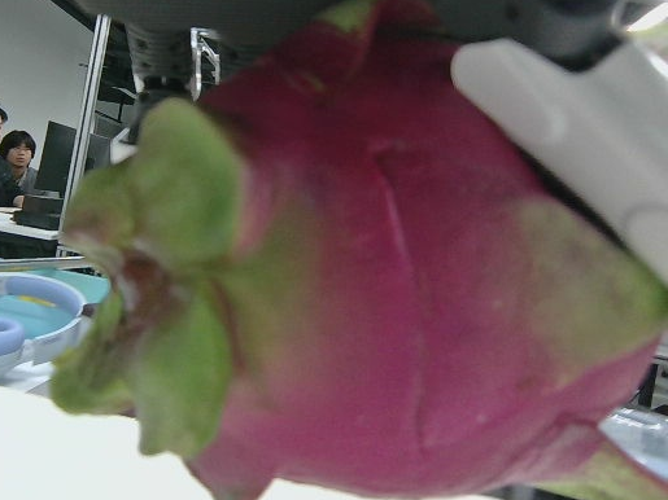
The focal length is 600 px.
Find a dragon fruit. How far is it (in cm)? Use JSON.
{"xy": [361, 306], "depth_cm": 7.1}
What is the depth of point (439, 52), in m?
0.082
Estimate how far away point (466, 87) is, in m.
0.077
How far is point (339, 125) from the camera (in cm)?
8.0
